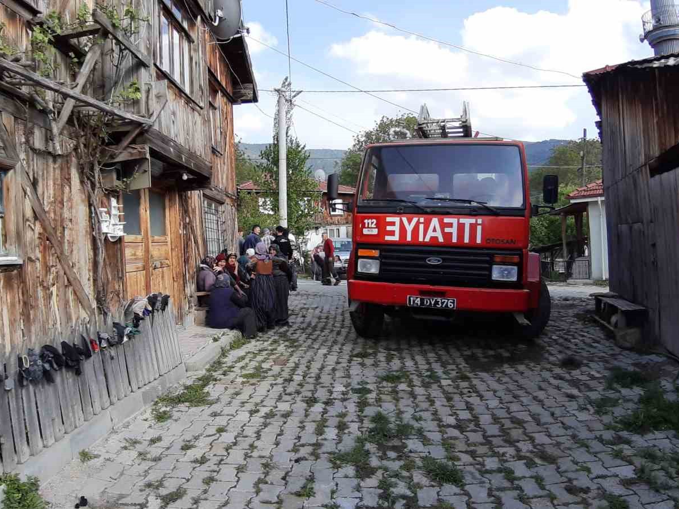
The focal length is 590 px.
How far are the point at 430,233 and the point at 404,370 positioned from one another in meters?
1.81

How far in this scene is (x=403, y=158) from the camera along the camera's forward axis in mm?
8308

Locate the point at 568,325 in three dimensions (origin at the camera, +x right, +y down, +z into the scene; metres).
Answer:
(3.85, 1.20, 10.00)

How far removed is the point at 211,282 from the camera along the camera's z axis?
10.1m

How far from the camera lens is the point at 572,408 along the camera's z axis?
5408mm

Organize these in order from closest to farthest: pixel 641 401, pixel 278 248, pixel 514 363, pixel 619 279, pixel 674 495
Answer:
1. pixel 674 495
2. pixel 641 401
3. pixel 514 363
4. pixel 619 279
5. pixel 278 248

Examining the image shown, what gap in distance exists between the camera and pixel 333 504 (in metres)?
3.59

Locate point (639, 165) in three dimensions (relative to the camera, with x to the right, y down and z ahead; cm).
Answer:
(405, -120, 803)

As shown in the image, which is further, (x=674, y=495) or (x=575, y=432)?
(x=575, y=432)

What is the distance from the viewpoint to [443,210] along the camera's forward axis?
25.2ft

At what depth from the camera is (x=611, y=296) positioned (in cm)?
968

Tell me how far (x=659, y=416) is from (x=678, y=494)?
1.33m

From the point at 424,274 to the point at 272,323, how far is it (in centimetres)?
371

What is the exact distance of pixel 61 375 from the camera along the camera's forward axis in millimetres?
4216

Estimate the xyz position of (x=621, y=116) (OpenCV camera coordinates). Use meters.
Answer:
(4.32, -2.11, 9.11)

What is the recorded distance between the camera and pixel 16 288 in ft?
16.5

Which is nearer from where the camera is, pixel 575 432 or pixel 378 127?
pixel 575 432

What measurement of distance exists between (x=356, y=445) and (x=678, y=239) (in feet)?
14.0

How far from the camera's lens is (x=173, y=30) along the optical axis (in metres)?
9.18

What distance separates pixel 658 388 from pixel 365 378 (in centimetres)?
292

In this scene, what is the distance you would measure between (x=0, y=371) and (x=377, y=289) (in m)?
5.05

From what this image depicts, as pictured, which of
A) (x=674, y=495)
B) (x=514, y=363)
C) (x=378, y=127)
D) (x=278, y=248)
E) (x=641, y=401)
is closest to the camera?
(x=674, y=495)
